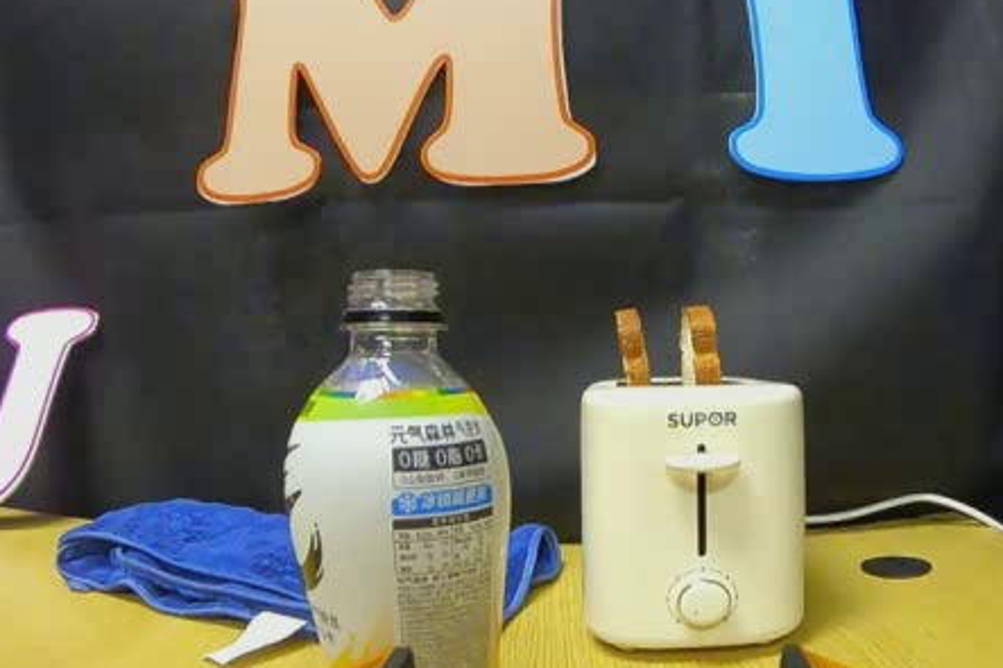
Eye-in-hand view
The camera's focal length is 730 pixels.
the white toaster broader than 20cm no
